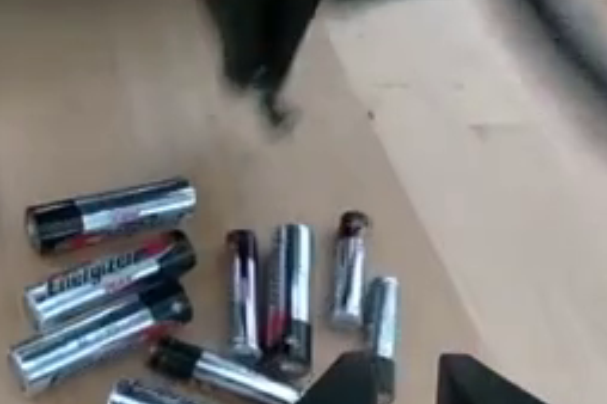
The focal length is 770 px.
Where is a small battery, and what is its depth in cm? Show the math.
Position in the image: (60, 350)
Edge pixels: (15, 374), (184, 295)
Span in pixels = √((184 − 15)² + (374 − 295)²) = 187 px
Actual span ≈ 4.9 cm
Depth = focal length × actual span / span in pixels = 770 × 4.9 / 187 = 20.2 cm
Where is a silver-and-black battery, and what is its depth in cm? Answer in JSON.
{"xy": [347, 276], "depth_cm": 25.3}
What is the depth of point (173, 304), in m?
0.217
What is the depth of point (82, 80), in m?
0.274
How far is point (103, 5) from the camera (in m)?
0.302
